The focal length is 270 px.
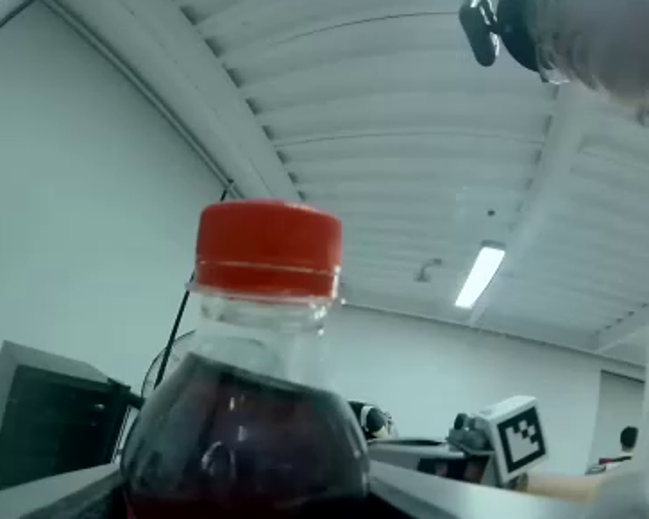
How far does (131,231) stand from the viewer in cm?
129.2

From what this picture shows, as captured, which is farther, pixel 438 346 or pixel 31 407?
pixel 438 346

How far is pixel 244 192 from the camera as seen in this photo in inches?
88.73

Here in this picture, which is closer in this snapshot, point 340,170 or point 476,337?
point 340,170

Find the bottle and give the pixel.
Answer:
(245,475)

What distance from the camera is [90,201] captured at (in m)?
1.051

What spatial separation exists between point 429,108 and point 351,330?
2990 millimetres

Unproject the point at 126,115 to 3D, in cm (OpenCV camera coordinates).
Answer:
(-104.0, -90.7, 124.0)

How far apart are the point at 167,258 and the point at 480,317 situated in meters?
3.692

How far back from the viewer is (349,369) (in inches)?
143.46

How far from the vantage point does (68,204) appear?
93.8 centimetres

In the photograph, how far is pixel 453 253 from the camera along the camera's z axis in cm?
291.6

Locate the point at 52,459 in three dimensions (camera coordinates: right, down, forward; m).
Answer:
(-1.060, 0.787, 0.515)

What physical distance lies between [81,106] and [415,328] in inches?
163.98

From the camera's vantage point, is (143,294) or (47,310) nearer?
(47,310)

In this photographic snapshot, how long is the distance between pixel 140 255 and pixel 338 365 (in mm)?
3093

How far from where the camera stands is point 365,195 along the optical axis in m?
2.539

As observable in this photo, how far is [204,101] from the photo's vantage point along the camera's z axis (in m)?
1.563
